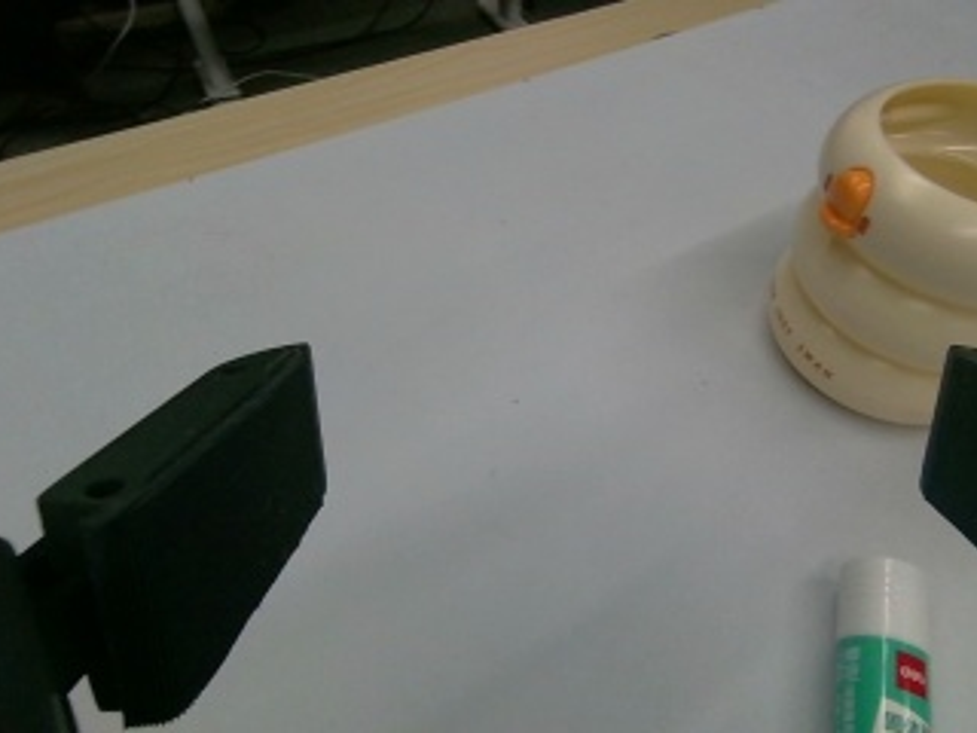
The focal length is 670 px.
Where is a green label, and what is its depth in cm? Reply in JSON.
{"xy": [883, 664], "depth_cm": 18.7}
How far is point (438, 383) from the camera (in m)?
0.27
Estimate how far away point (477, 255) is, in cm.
31.2
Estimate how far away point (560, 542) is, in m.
0.23
